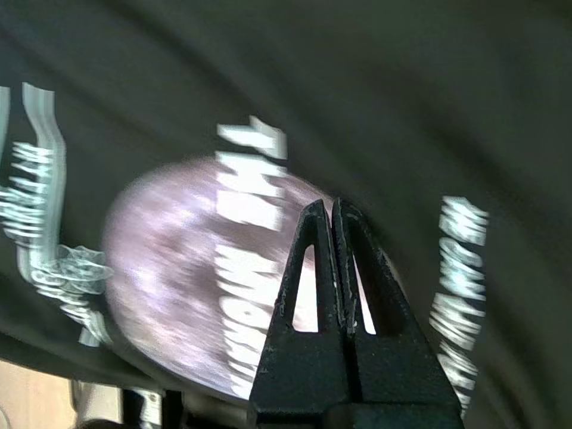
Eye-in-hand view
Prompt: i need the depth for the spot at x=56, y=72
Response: approx. 0.144 metres

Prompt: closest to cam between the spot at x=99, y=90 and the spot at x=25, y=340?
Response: the spot at x=99, y=90

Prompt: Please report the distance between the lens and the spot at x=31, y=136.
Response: approx. 0.151 metres

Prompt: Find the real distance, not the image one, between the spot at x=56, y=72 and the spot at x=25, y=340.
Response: approx. 0.123 metres

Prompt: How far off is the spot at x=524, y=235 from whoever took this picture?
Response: approx. 0.133 metres

